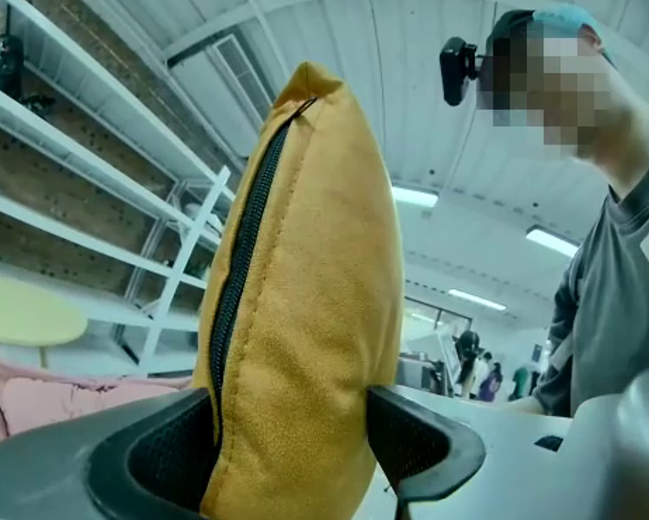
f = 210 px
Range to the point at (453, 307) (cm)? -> 533 centimetres
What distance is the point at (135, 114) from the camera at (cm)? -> 89 centimetres
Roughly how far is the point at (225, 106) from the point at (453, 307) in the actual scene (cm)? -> 625 centimetres
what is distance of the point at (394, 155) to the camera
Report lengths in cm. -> 211 centimetres
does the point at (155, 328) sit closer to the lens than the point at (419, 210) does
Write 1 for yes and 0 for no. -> 1
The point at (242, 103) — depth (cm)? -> 162 centimetres
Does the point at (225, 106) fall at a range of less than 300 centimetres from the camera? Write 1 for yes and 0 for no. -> 1
